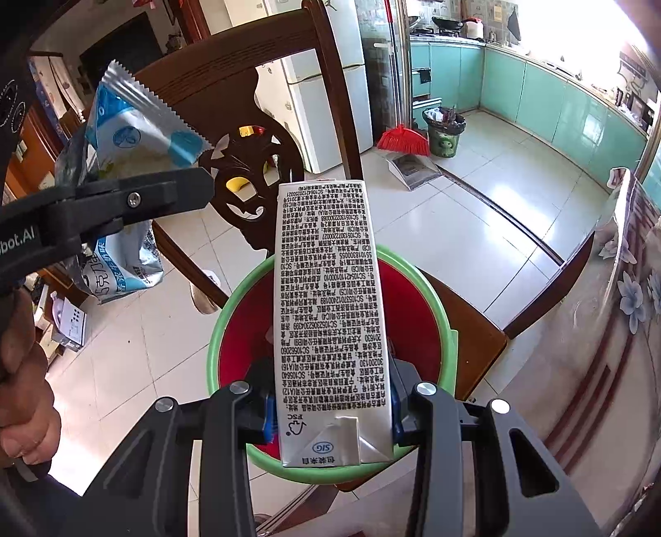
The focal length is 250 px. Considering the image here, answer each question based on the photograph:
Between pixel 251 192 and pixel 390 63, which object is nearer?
pixel 390 63

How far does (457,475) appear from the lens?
0.043 m

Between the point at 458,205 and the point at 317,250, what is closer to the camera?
the point at 317,250

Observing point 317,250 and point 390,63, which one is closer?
point 317,250

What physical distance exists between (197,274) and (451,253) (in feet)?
3.303

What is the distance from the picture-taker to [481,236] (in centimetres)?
105.3

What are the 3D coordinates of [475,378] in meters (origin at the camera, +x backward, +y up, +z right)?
(-0.380, -0.180, 0.260)

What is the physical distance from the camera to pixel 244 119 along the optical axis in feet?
0.982

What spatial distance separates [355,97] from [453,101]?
1108 millimetres

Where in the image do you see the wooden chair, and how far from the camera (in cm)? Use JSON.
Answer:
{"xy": [467, 326], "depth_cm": 42.6}

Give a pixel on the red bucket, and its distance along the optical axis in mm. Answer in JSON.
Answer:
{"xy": [417, 331], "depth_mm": 261}

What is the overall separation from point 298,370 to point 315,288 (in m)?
0.028

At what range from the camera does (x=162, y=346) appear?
1.028 meters

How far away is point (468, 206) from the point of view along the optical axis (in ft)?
3.803

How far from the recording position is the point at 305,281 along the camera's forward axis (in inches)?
3.42

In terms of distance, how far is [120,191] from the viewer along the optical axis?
0.061 m

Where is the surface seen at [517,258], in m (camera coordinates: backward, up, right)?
(-0.955, 0.094, 0.870)

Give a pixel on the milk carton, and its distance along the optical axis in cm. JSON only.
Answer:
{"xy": [329, 314], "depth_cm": 8.3}

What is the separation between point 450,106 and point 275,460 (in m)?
2.428

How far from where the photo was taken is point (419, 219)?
116.2cm
